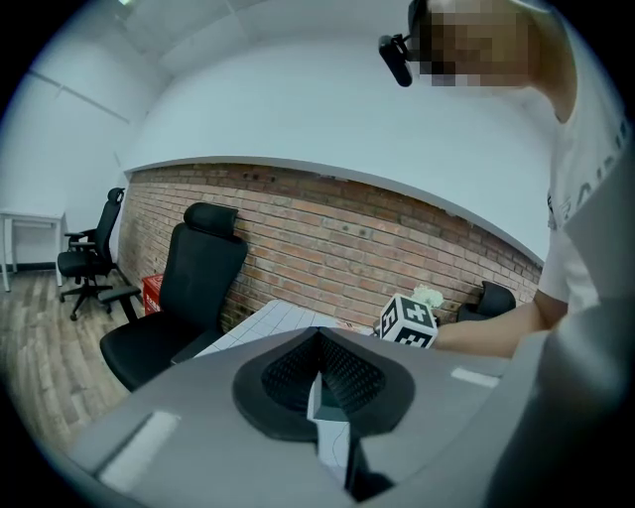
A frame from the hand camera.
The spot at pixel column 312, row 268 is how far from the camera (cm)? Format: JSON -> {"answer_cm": 72.9}
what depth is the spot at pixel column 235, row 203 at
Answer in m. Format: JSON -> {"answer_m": 0.789}
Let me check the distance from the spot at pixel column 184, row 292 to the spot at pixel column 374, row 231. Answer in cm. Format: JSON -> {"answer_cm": 103.9}
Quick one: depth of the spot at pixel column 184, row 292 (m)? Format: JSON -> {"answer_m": 0.634}
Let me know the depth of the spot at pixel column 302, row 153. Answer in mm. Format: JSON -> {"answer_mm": 592}
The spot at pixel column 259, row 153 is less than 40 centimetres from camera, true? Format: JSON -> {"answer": false}
